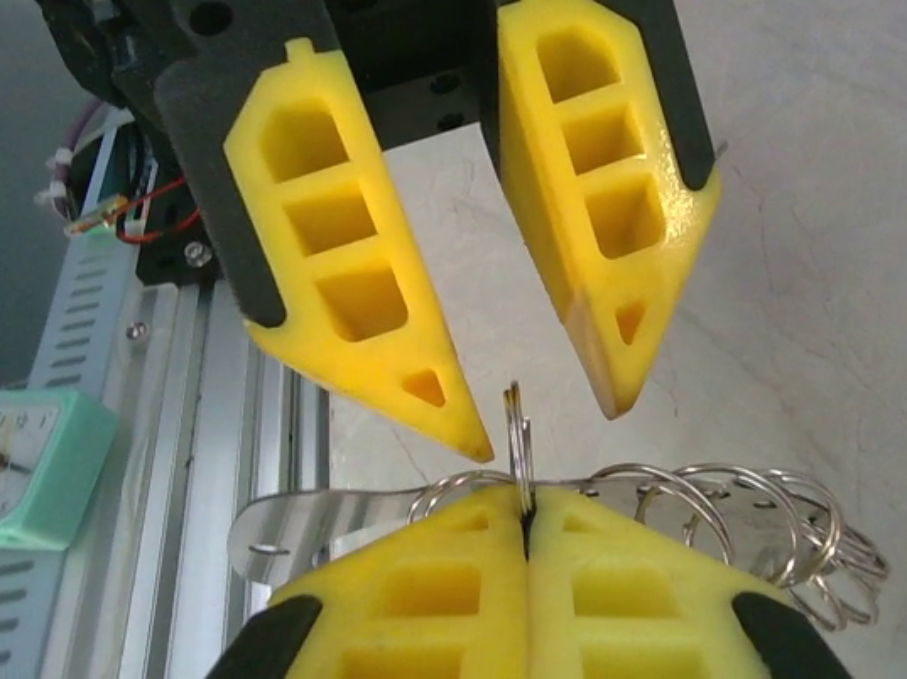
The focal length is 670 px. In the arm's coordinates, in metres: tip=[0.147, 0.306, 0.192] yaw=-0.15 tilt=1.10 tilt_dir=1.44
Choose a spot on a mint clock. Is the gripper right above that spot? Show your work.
Mint clock: pixel (44, 438)
Going straight down, the gripper lands at: (546, 674)
Gap right in the picture ≈ -0.205 m
Gap up in the picture ≈ 0.082 m
Picture right, in the arm's axes = (cos(yaw), sin(yaw)) = (cos(-0.15), sin(-0.15)) = (0.989, -0.149)
Picture up, in the arm's axes = (-sin(yaw), cos(yaw)) = (0.149, 0.989)
Move = gap right × picture right + gap up × picture up = -0.205 × (0.989, -0.149) + 0.082 × (0.149, 0.989) = (-0.191, 0.112) m
Goal = tip + move = (0.147, 0.306) + (-0.191, 0.112) = (-0.044, 0.418) m
Distance to move = √((-0.191)² + 0.112²) = 0.221 m
Lined up (within 0.02 m)? 0.221 ≥ 0.02, so no
